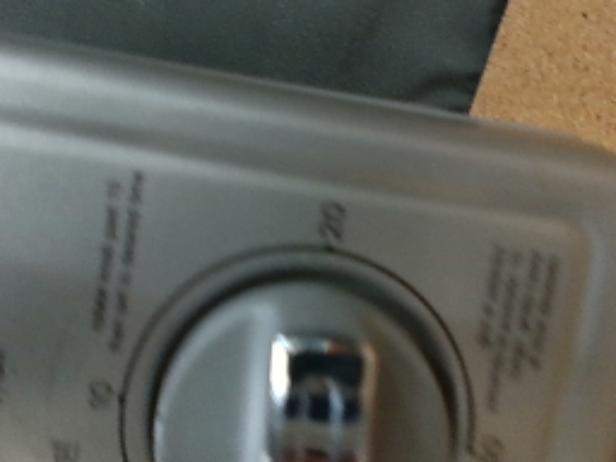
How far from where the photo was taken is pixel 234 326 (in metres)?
0.085

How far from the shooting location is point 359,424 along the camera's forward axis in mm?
72

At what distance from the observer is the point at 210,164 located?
3.38 inches

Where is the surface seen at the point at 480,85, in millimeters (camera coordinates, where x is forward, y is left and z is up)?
(343, -80, 68)

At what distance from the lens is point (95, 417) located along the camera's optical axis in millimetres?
89

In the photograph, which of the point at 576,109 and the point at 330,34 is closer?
the point at 576,109

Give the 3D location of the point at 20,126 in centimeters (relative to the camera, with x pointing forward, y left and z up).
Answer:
(8.4, 3.3, 1.2)

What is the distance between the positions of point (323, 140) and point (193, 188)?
0.054 ft

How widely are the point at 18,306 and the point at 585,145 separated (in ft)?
0.239

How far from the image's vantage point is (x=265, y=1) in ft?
1.125

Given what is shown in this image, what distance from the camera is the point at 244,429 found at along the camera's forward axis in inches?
3.33

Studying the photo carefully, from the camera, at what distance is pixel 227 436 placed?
0.085 meters

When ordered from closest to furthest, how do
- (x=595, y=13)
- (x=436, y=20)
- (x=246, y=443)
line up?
1. (x=246, y=443)
2. (x=595, y=13)
3. (x=436, y=20)

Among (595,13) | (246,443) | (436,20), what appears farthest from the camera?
(436,20)

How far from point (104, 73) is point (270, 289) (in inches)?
1.26

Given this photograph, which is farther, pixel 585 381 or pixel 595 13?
pixel 595 13

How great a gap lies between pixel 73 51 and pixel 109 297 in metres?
0.030

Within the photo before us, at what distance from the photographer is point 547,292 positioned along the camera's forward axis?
0.091 meters

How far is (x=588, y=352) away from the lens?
0.308 feet

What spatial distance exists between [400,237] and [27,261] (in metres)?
0.044

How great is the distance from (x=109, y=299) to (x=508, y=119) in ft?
0.831

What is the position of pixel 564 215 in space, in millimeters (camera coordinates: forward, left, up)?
(91, -31, 2)

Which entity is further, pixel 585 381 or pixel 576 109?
pixel 576 109
